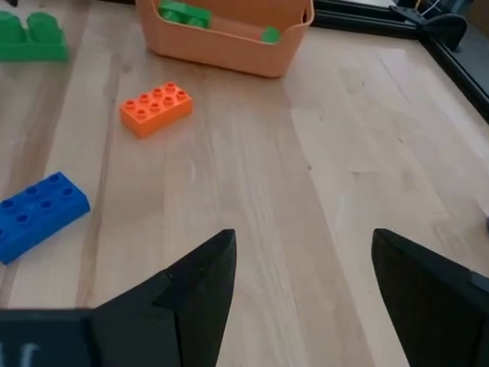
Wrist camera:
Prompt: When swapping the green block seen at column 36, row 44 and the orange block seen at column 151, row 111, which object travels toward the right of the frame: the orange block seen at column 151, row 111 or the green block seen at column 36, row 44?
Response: the green block

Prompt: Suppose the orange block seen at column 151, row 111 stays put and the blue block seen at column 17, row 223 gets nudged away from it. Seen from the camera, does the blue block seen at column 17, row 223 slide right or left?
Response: left

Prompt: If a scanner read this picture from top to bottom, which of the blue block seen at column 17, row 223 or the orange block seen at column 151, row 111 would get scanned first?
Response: the orange block

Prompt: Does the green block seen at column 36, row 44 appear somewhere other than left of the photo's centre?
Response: no

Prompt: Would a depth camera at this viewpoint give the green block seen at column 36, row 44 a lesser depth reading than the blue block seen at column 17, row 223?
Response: no

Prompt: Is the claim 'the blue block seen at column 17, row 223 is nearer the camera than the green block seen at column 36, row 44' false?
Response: no

